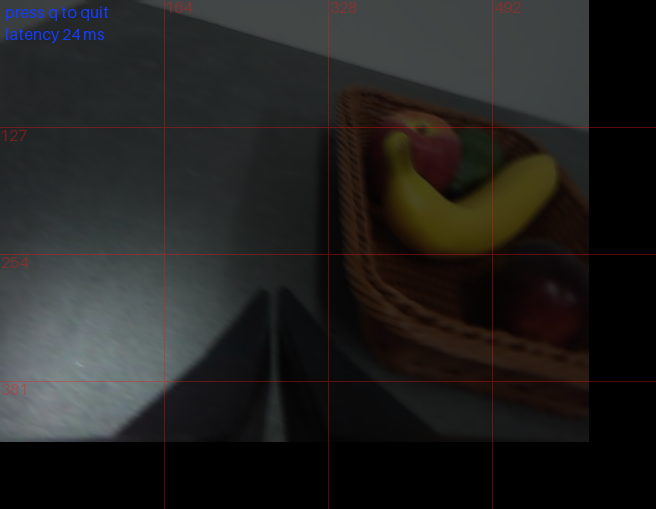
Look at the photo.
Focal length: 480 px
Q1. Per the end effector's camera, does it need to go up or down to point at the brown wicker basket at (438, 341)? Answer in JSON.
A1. {"result": "down"}

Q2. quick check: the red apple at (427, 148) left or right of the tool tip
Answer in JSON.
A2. {"result": "right"}

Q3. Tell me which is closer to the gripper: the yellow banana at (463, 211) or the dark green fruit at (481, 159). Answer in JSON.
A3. {"result": "yellow banana"}

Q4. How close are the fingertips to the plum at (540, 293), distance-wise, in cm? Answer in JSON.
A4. {"result_cm": 19.3}

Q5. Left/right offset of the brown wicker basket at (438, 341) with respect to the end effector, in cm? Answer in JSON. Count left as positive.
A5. {"left_cm": -6.9}

